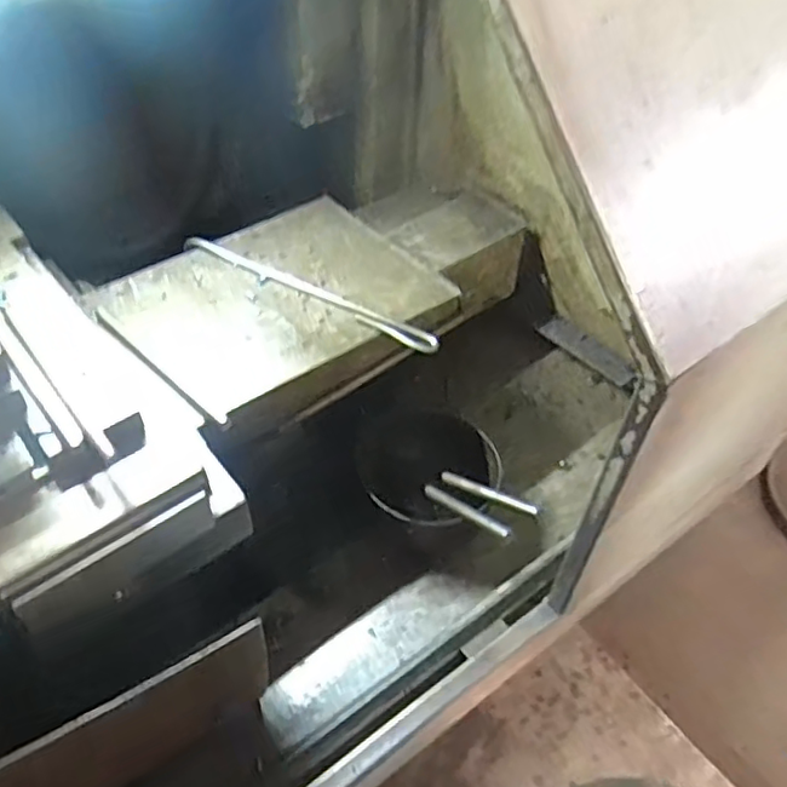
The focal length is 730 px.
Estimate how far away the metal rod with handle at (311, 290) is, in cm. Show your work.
Opposite edges: (186, 242), (438, 348)
Physical size ~ 34.5 cm
Size in pixels = sqrt((438 - 186)**2 + (348 - 242)**2) = 273 px
Distance from the camera = focal length * physical size / size in pixels = 730 * 34.5 / 273 = 92.3 cm
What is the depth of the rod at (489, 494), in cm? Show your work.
Opposite edges: (441, 475), (538, 513)
Physical size ~ 12.2 cm
Size in pixels = sqrt((538 - 441)**2 + (513 - 475)**2) = 104 px
Distance from the camera = focal length * physical size / size in pixels = 730 * 12.2 / 104 = 85.6 cm
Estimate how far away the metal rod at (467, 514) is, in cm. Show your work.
Opposite edges: (424, 488), (509, 536)
Physical size ~ 11.1 cm
Size in pixels = sqrt((509 - 424)**2 + (536 - 488)**2) = 98 px
Distance from the camera = focal length * physical size / size in pixels = 730 * 11.1 / 98 = 82.7 cm
